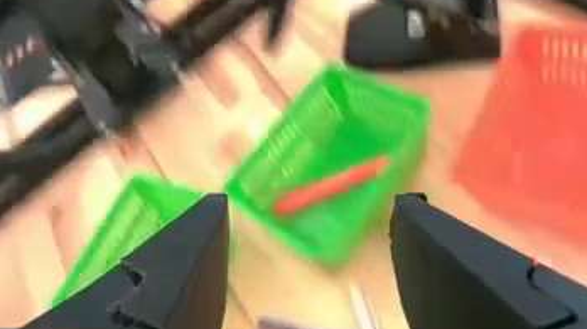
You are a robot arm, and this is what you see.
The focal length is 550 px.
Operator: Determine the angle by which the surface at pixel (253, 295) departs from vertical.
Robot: 90 degrees
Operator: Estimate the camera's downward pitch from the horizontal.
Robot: 52 degrees
